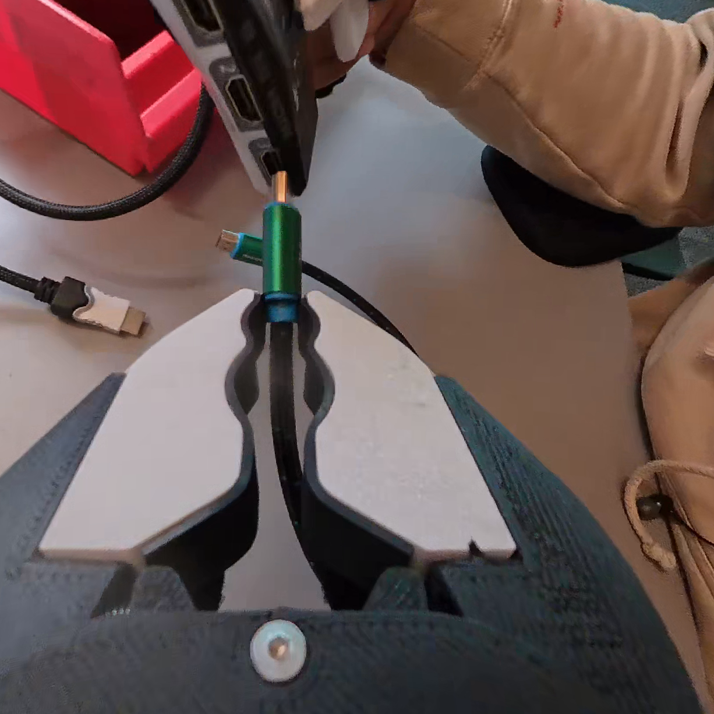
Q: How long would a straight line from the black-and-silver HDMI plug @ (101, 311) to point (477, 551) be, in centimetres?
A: 23.1 cm
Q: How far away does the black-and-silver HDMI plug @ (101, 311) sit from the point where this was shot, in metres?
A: 0.233 m
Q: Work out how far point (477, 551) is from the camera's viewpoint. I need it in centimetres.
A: 6.9 cm
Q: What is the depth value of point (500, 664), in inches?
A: 2.1 in
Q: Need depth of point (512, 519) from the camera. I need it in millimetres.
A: 74 mm
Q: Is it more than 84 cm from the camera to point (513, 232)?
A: nope
